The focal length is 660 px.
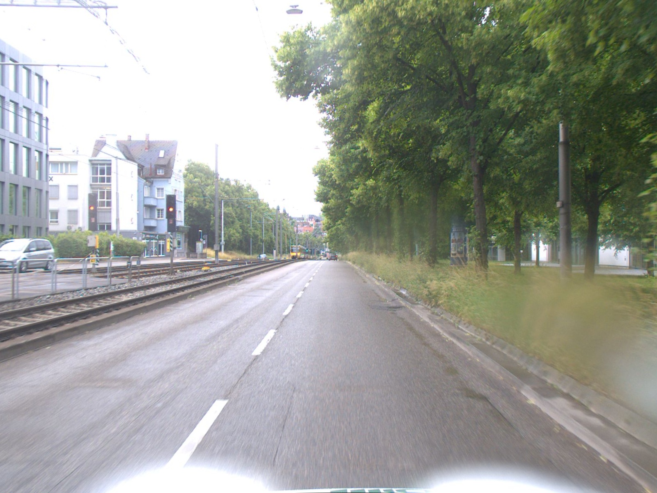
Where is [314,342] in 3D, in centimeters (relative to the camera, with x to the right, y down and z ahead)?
(-23, 153, 1117)

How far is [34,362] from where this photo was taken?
887 cm

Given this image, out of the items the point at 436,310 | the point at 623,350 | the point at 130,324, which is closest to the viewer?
the point at 623,350

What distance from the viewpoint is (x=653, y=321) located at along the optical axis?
6822mm

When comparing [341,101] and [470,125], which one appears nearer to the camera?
[470,125]

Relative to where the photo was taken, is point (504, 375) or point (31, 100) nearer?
point (504, 375)

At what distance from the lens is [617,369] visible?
19.0 ft

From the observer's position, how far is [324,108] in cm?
1953

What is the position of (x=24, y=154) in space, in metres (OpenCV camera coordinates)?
(-27.77, -7.97, 61.31)

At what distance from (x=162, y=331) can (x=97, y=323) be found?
1.18 m

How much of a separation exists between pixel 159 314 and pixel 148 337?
3888mm

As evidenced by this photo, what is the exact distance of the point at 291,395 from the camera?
7231 millimetres

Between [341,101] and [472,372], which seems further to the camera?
[341,101]

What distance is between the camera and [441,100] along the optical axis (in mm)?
17070

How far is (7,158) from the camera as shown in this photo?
2308 inches

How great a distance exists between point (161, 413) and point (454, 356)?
199 inches

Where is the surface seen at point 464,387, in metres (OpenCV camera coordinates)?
(1.59, 1.58, 7.75)

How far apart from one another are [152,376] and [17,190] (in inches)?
2331

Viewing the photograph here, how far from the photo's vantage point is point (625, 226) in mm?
42828

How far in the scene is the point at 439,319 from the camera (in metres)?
14.0

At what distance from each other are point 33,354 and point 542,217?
34.5 m

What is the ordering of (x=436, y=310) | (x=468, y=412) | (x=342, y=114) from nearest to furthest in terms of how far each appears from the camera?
(x=468, y=412) < (x=436, y=310) < (x=342, y=114)

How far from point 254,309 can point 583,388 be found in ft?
37.1
